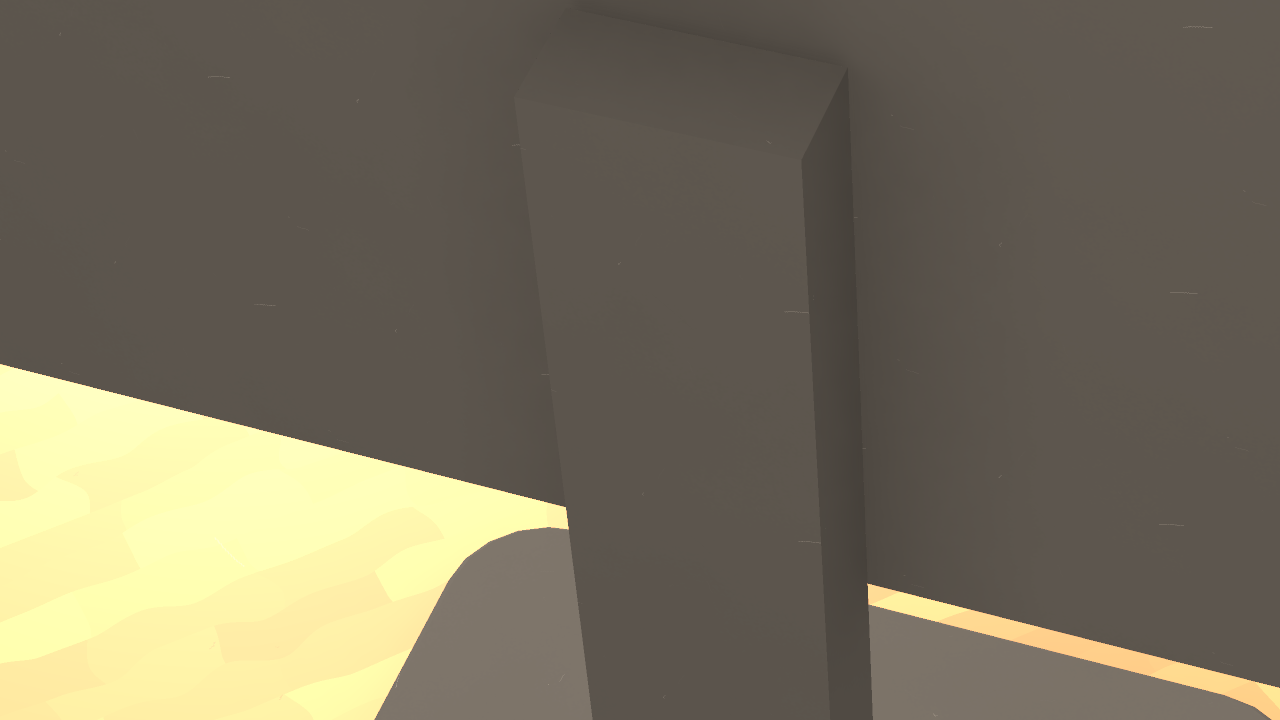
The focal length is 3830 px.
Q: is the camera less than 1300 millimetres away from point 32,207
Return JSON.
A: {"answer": true}
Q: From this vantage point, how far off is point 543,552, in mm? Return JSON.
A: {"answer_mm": 972}
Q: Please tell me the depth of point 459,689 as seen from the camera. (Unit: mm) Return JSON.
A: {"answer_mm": 944}
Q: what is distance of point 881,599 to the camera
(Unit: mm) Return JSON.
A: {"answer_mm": 967}
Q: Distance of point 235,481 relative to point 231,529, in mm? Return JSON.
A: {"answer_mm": 17}
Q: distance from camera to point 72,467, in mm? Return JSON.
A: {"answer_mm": 1016}
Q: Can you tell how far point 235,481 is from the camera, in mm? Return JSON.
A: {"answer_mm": 1009}
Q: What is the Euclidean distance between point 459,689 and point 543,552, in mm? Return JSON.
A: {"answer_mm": 47}
